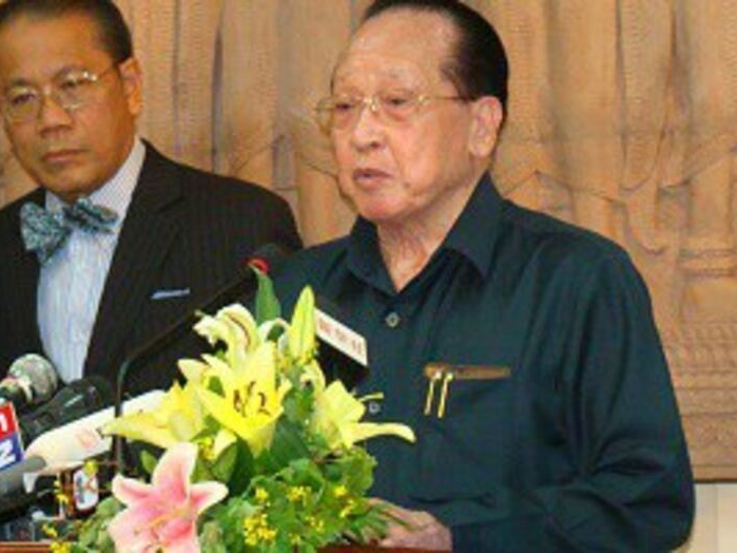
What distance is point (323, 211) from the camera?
280 inches

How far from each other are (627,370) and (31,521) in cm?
93

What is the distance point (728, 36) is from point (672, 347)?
26.8 inches

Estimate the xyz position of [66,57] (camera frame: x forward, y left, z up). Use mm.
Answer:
(6430, 616, 447)

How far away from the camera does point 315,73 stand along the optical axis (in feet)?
23.6

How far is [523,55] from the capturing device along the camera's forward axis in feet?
22.7

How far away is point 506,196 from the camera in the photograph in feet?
22.7

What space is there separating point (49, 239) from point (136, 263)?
0.79 feet

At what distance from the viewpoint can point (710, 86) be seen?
22.2ft

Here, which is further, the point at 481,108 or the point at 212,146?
the point at 212,146

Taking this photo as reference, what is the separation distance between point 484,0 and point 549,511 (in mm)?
2772

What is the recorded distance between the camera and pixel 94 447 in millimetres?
4157

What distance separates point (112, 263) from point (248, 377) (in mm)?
2787

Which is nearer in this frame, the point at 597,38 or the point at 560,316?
the point at 560,316

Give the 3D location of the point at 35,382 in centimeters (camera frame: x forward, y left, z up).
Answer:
(438, 46, -15)

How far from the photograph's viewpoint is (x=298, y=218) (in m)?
7.18

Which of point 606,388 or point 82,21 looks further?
point 82,21

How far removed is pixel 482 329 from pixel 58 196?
2018mm

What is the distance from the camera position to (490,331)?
478 centimetres

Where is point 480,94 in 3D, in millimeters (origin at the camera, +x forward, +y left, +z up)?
(5171, -184, 299)

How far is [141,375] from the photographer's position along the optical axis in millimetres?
5984
